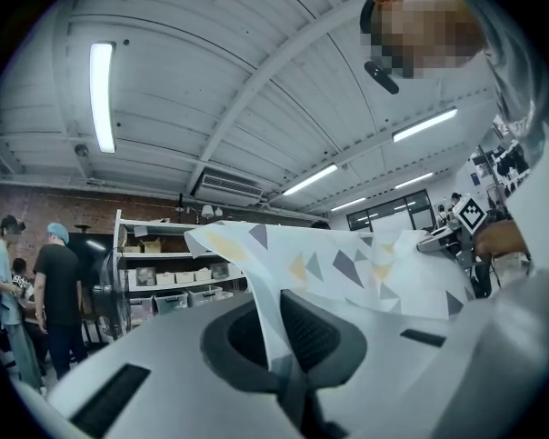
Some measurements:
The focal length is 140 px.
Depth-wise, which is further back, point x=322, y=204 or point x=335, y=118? point x=322, y=204
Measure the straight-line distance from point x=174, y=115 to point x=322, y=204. around 15 feet
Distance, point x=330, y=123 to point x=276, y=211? around 9 feet
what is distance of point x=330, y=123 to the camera around 6 feet
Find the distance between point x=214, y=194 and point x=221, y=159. around 2 feet
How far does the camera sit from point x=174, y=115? around 4 feet
